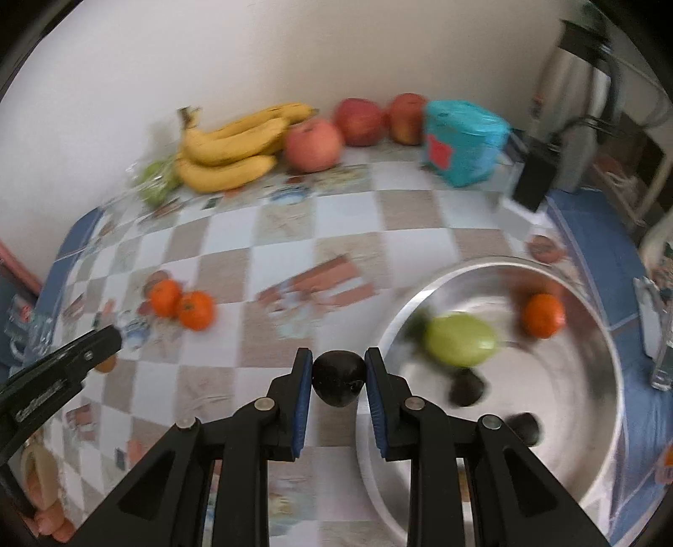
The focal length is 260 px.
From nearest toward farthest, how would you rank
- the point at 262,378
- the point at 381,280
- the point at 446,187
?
the point at 262,378
the point at 381,280
the point at 446,187

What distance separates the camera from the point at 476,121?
0.194 m

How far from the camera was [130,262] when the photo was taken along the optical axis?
28.5 centimetres

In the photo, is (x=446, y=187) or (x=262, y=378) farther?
(x=446, y=187)

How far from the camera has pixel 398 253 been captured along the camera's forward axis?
0.228m

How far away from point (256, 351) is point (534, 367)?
23.5 cm

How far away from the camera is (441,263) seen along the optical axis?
217 mm

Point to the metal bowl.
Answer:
(606, 362)

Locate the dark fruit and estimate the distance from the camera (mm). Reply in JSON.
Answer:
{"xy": [339, 378], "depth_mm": 110}

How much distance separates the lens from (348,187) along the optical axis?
280mm

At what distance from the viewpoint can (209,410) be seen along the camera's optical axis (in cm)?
18.2

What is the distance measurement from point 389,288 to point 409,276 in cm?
2.1

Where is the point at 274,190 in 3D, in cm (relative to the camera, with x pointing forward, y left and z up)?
(29.7, 7.5, 12.3)

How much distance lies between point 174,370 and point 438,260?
0.267 meters

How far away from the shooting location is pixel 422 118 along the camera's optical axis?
0.275 meters

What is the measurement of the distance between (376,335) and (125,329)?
291mm

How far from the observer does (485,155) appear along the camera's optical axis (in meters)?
0.221

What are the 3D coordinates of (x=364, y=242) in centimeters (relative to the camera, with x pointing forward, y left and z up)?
(23.8, -2.8, 4.4)

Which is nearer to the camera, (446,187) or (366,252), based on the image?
(366,252)
